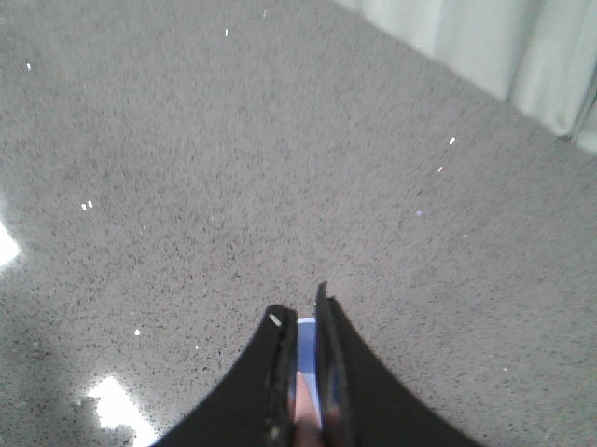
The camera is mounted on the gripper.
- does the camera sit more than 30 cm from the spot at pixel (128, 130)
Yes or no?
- yes
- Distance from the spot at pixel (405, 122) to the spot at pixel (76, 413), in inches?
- Roughly 18.0 in.
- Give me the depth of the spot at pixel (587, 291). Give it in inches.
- The spot at pixel (587, 291) sits about 17.6 in away.
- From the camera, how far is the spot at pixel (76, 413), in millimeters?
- 390 mm or so.
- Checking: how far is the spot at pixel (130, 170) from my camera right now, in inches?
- Close to 20.6 in.
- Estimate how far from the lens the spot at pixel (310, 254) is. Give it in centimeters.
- The spot at pixel (310, 254) sits about 46.8 cm away.
